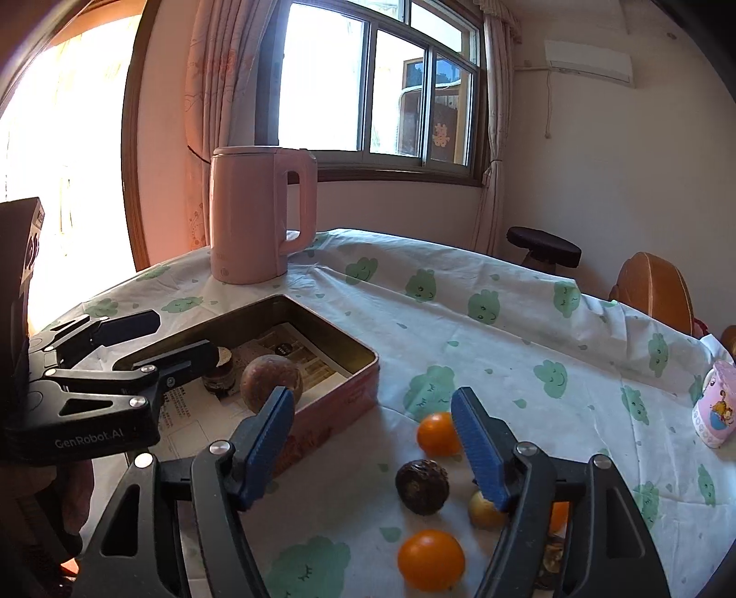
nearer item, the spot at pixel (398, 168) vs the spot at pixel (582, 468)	The spot at pixel (582, 468)
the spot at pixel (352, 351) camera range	9.4 inches
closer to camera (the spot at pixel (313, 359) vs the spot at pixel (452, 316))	The spot at pixel (313, 359)
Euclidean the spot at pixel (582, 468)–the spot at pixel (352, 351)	7.8 inches
